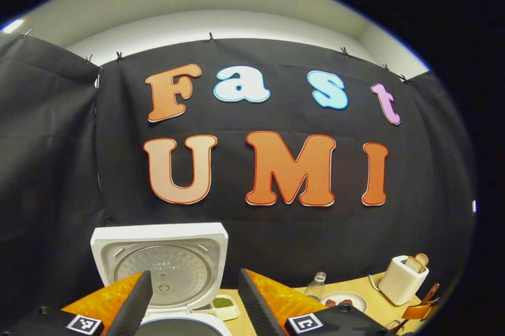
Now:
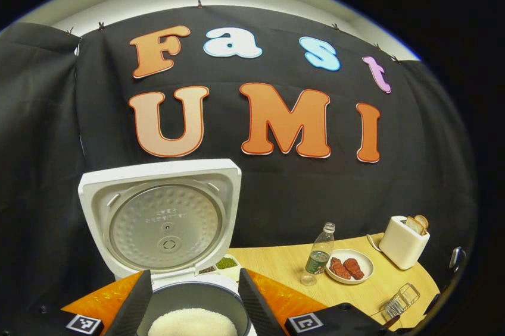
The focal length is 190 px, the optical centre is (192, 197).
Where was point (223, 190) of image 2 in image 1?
[212, 249]
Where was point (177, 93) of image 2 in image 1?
[187, 141]
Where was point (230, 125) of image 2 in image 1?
[236, 176]
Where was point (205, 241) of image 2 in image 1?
[196, 287]
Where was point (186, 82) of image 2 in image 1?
[196, 129]
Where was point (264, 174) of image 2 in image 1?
[266, 223]
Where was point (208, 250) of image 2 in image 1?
[198, 295]
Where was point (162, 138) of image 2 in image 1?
[173, 186]
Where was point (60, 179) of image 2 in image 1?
[77, 213]
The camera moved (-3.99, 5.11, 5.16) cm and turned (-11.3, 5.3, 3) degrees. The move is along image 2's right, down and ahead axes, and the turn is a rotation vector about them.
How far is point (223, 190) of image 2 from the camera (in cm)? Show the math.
Same point in image 1: (212, 249)
Lens distortion: too large to triangulate
Depth: about 27.6 cm
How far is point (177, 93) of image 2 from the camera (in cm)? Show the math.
Same point in image 1: (187, 141)
Lens distortion: too large to triangulate
Depth: about 61.3 cm
